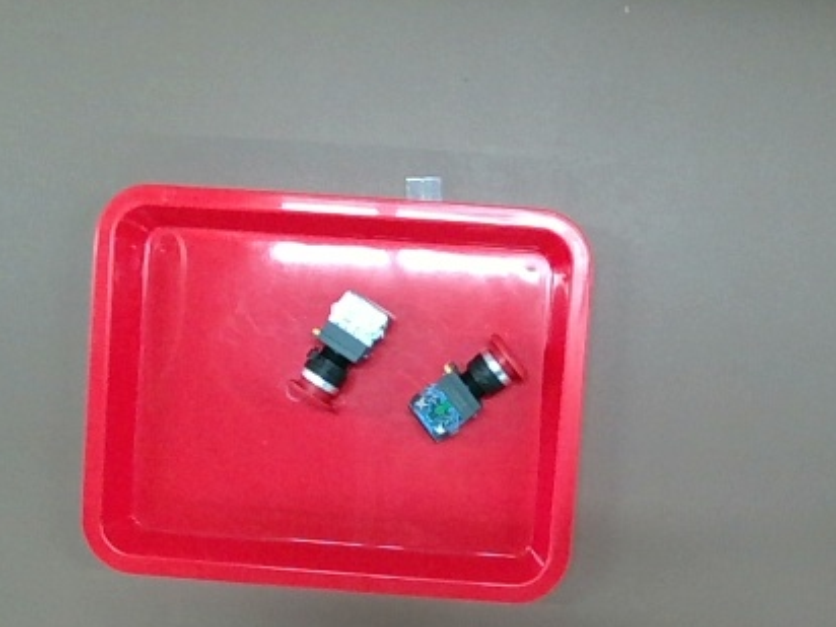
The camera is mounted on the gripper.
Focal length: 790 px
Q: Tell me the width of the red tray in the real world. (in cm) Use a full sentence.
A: The red tray is roughly 32.7 cm across.
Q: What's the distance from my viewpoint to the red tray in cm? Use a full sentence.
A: Seen from the camera, the red tray lies at a depth of 55.9 cm.
